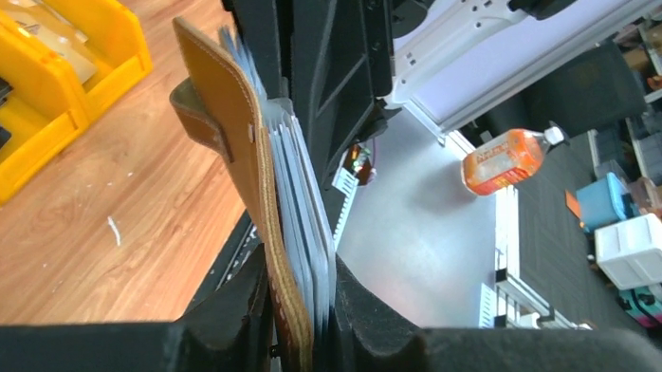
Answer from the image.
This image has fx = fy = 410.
Q1. Please say if the leather is on the left or right of the tool.
A1. left

Q2. What's the approach-axis offset to the leather from the fingertips (mm)? No need to be exact.
A2. 17

